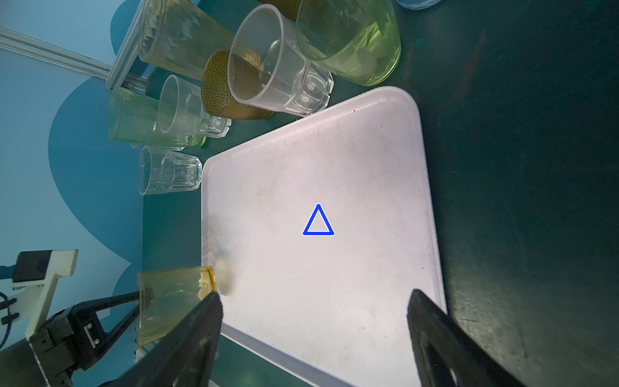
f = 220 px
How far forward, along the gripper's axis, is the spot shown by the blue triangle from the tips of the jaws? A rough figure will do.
145 mm
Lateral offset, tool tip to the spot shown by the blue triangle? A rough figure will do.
right: 8 mm
